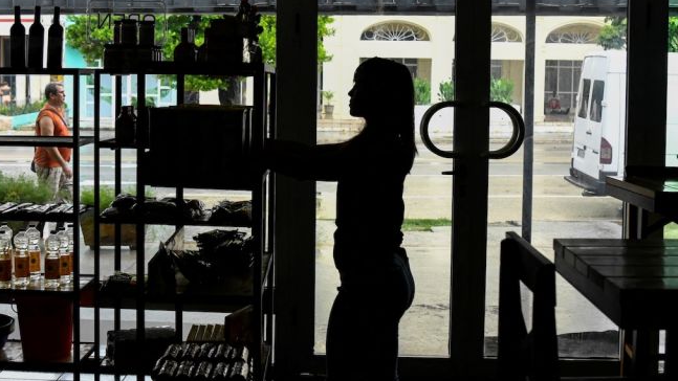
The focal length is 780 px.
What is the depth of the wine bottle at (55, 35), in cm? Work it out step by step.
Edge pixels: (57, 7), (54, 72)
Actual size: about 34.2 cm
Size in the image = sqrt((57 - 54)^2 + (72 - 7)^2) = 65 px
Distance = focal length * actual size / size in the image = 780 * 34.2 / 65 = 410.4 cm
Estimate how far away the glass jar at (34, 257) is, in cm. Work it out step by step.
Edge pixels: (34, 225), (36, 289)
Actual size: about 34.7 cm
Size in the image = sqrt((36 - 34)^2 + (289 - 225)^2) = 64 px
Distance = focal length * actual size / size in the image = 780 * 34.7 / 64 = 422.9 cm
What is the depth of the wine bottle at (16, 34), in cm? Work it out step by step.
Edge pixels: (18, 5), (17, 71)
Actual size: about 34.8 cm
Size in the image = sqrt((18 - 17)^2 + (71 - 5)^2) = 66 px
Distance = focal length * actual size / size in the image = 780 * 34.8 / 66 = 411.3 cm
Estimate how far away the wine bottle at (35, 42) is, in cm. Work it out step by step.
Edge pixels: (37, 6), (35, 71)
Actual size: about 34.1 cm
Size in the image = sqrt((37 - 35)^2 + (71 - 6)^2) = 65 px
Distance = focal length * actual size / size in the image = 780 * 34.1 / 65 = 409.2 cm
